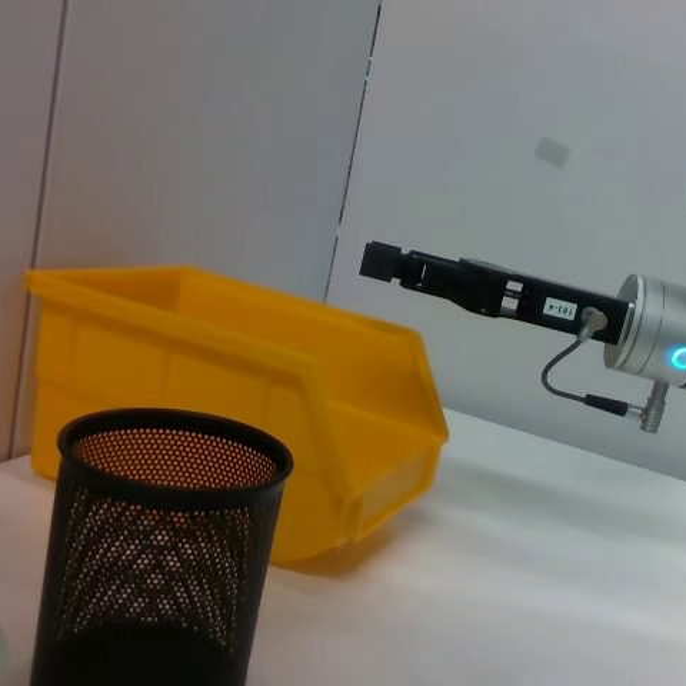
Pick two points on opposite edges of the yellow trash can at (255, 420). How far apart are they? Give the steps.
Real span ≈ 24.0 cm
Opposite edges: (35, 358), (433, 471)
Apparent span = sqrt((433 - 35)^2 + (471 - 358)^2) = 414 px
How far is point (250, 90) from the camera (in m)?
0.68
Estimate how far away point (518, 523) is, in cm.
60.1
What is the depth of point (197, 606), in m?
0.31
